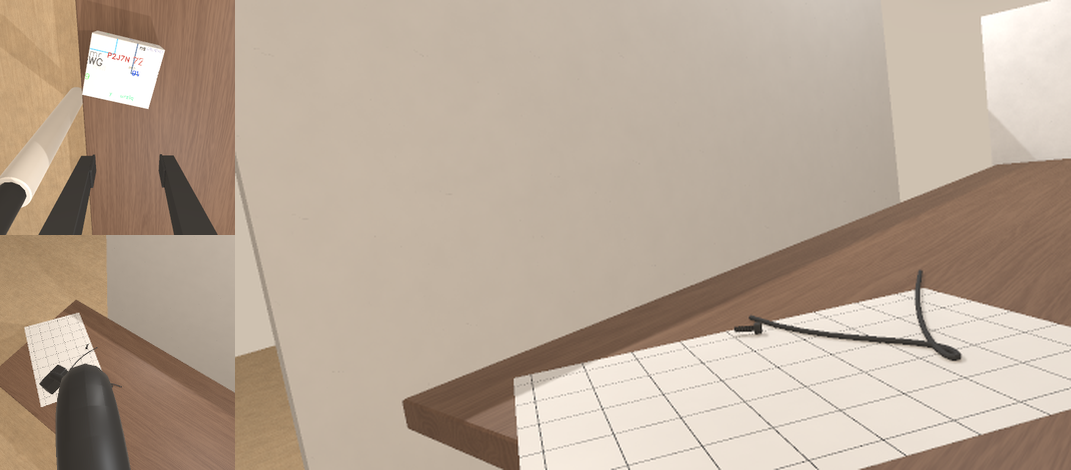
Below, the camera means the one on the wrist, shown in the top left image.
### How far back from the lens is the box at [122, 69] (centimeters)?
about 37 cm

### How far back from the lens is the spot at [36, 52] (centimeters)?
about 115 cm

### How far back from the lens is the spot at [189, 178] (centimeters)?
about 53 cm

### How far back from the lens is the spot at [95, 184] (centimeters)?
about 55 cm

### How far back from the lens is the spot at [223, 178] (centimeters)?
about 53 cm

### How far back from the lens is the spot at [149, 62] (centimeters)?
about 36 cm

